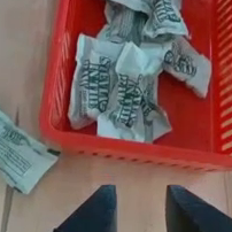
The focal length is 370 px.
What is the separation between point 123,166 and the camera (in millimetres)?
205

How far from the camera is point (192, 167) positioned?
197mm

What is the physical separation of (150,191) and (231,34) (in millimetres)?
108

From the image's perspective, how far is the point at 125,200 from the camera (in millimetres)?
197

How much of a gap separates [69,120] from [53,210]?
47mm

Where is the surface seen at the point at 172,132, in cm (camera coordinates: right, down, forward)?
(3.2, 1.0, 21.5)

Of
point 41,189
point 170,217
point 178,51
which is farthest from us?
point 178,51

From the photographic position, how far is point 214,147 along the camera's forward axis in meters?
0.216

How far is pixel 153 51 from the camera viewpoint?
208mm

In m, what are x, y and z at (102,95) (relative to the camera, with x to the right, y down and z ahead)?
(-0.007, -0.010, 0.201)

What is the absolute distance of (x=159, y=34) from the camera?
0.212 m

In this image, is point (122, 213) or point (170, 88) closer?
point (122, 213)

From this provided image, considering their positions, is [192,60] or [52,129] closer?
[52,129]

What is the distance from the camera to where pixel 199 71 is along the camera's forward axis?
0.228 metres

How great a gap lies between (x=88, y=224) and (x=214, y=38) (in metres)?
0.197

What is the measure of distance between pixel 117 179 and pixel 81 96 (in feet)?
0.158

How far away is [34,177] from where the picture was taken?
0.602 feet

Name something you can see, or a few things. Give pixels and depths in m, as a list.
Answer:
- loose sachet (2,138): 0.189 m
- basket (209,52): 0.244 m
